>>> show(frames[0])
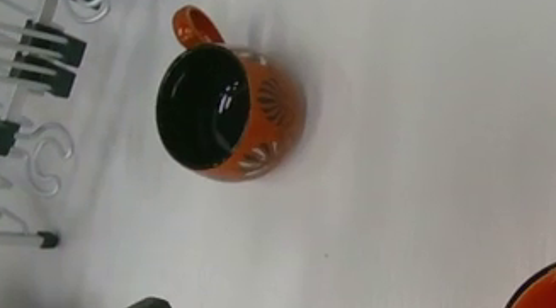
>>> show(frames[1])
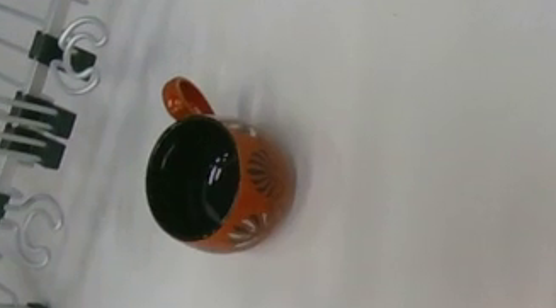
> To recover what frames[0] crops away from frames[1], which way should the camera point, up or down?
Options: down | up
up
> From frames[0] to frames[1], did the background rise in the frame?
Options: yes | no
no
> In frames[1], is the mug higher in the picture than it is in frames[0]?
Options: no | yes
no
